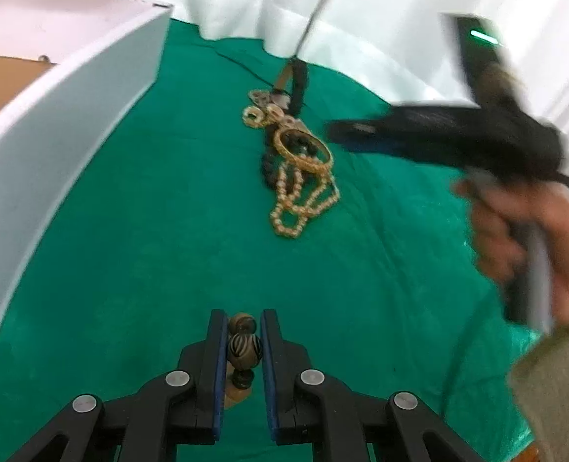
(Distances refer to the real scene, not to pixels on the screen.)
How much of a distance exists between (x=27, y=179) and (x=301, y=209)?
214 mm

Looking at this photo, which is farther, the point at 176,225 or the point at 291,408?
the point at 176,225

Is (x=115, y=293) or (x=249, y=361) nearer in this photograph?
(x=249, y=361)

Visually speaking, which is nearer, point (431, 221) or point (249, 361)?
point (249, 361)

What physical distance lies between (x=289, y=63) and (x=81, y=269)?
0.33 meters

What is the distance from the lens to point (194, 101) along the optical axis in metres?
0.31

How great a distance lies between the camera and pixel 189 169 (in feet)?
0.82

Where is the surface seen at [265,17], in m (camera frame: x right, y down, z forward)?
(-0.018, -0.371, 0.433)

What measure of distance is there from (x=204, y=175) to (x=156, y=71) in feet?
0.52

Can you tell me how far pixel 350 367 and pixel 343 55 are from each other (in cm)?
53.2

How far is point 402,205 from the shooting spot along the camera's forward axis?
36.3 cm

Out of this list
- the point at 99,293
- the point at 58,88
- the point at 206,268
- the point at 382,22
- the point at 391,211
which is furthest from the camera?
the point at 382,22

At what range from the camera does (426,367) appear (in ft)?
0.80

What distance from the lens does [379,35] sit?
476mm

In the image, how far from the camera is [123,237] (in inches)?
7.45

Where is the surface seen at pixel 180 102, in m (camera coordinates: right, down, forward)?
(-0.109, -0.140, 0.294)

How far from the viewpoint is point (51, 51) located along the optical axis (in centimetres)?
22.4

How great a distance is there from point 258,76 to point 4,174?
0.37m

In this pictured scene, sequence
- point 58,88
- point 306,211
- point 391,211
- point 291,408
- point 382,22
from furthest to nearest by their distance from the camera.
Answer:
1. point 382,22
2. point 391,211
3. point 306,211
4. point 58,88
5. point 291,408

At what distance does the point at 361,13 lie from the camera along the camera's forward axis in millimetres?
430

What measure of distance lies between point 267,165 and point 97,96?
166mm

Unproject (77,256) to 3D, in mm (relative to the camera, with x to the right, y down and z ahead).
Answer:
(-134, 16, 165)

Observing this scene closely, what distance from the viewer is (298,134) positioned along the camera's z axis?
0.33m
